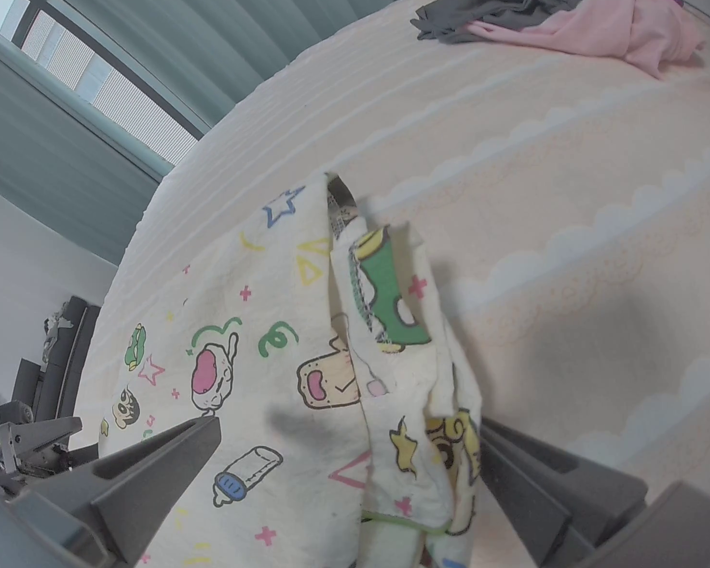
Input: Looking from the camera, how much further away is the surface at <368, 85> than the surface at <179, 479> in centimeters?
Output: 20.5cm
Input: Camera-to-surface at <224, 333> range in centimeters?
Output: 11.4cm
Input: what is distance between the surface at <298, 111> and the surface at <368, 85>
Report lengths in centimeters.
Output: 12.9cm
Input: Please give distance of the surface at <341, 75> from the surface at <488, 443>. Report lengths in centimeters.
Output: 47.3cm
